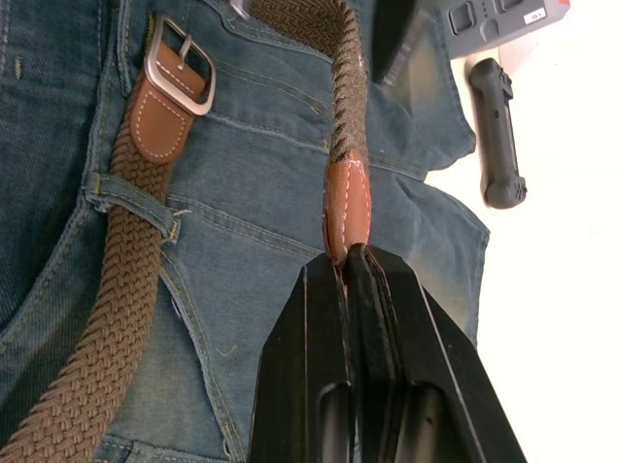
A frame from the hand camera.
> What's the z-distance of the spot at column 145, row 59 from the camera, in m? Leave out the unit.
0.159
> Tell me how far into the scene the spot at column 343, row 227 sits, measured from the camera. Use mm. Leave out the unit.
88
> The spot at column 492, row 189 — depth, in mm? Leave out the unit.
451
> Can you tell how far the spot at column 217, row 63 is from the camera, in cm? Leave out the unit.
20.2
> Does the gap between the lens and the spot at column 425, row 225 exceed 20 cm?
Yes.
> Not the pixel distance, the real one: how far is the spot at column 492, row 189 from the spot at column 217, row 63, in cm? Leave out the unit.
36.7
